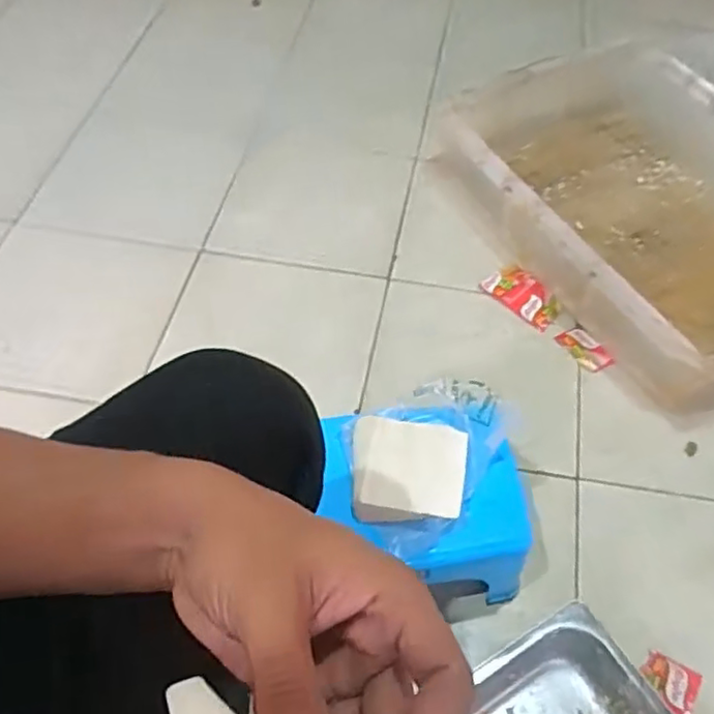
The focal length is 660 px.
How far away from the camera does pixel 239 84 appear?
4.495 ft

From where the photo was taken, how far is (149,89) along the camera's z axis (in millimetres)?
1413

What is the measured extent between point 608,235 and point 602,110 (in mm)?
307

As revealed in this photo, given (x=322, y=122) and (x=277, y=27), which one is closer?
(x=322, y=122)

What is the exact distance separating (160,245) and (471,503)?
0.696 metres

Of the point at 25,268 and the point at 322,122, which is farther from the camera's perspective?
the point at 322,122

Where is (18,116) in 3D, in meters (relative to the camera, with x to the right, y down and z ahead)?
(-0.642, -0.454, 1.375)

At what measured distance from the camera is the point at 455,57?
5.724 feet

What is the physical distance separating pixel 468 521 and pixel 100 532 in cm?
42.9

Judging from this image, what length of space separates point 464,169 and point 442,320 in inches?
10.66

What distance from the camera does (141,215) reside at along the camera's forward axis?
3.803 feet

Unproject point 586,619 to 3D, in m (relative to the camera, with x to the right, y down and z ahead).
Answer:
(0.245, 0.280, 0.667)

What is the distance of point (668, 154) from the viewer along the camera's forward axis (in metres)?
1.241

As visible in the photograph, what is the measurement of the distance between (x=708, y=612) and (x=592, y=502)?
0.187m

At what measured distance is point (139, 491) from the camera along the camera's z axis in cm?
29.3

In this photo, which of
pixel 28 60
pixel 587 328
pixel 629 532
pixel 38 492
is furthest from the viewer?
pixel 28 60

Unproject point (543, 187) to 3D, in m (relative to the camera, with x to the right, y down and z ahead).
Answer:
(0.337, -0.300, 1.191)

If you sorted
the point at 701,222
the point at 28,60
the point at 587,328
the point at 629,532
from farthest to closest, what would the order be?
1. the point at 28,60
2. the point at 701,222
3. the point at 587,328
4. the point at 629,532

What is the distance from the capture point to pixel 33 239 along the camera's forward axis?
109.5 cm

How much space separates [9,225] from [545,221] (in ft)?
2.746

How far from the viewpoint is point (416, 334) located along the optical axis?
3.291 ft

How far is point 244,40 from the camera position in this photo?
4.796ft

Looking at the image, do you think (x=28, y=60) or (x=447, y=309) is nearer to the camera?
(x=447, y=309)
